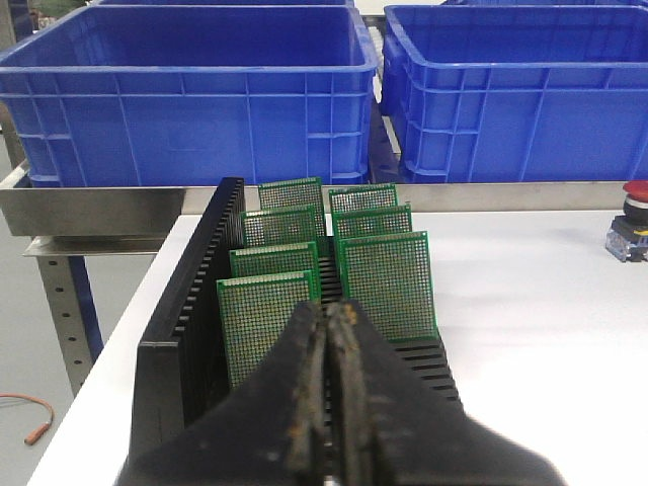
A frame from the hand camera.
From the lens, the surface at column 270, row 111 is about 53.8 cm away.
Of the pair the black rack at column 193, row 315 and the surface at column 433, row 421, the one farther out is the black rack at column 193, row 315.
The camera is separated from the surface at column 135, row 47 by 76.3 cm.
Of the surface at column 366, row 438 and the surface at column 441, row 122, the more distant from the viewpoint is the surface at column 441, row 122.
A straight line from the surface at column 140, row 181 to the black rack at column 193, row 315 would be 34.3 cm long.
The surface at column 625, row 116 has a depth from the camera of 56.2 cm.
